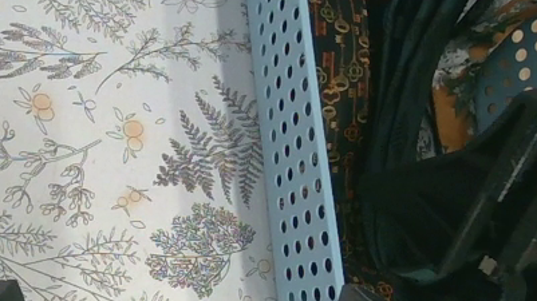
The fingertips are 19.5 centimetres off the tabletop.
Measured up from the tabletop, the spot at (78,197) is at 0.0 centimetres.
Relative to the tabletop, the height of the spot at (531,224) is 14.0 centimetres.
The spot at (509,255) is 12.5 centimetres above the tabletop.
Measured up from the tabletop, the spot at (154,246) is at 0.0 centimetres.
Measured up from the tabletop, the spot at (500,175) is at 14.3 centimetres.
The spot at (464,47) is 4.4 centimetres above the tabletop.
